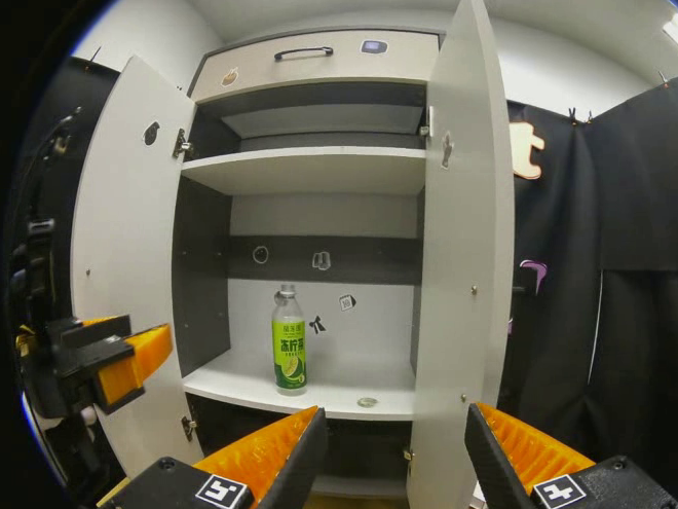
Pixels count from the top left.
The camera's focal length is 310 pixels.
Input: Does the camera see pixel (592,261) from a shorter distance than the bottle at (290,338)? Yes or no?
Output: no
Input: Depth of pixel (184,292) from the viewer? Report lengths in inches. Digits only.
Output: 22.5
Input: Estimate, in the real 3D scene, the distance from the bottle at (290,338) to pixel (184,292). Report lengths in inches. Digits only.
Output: 10.1
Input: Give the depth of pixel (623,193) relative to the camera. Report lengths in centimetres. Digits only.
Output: 76.0
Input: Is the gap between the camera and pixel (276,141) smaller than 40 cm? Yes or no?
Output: no
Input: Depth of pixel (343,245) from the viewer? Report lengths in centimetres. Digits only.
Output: 73.0
